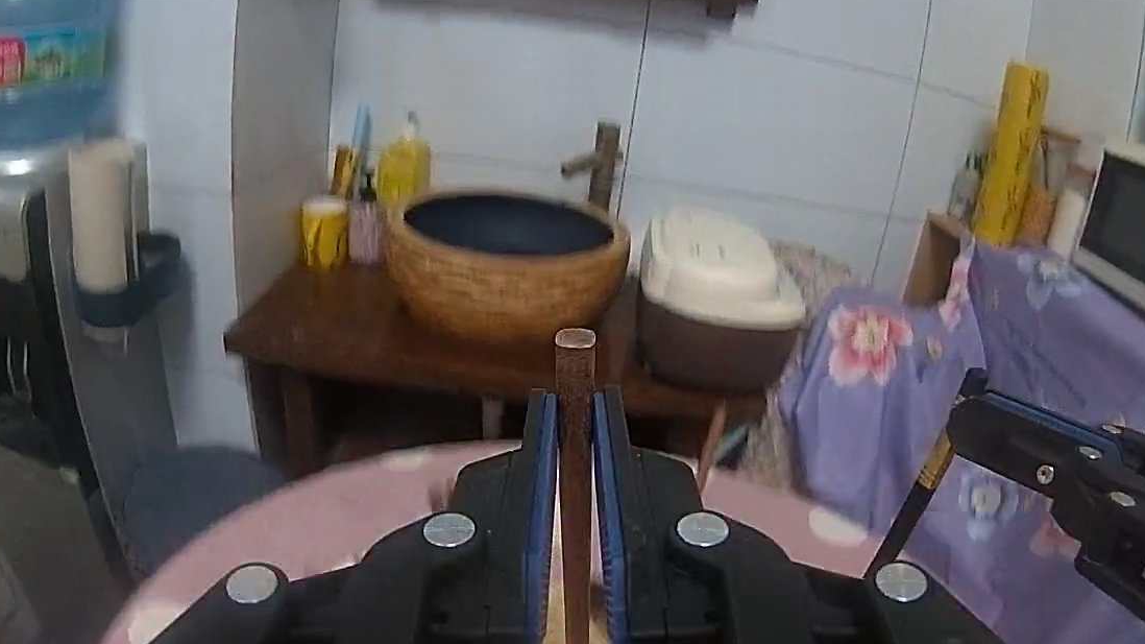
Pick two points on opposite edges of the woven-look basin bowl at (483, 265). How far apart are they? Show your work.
Actual size ≈ 34.7 cm
Edges: (388, 266), (626, 266)
Apparent size = 626 - 388 = 238 px
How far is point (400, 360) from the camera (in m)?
0.844
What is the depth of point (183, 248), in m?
0.853
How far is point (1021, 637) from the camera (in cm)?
64.4
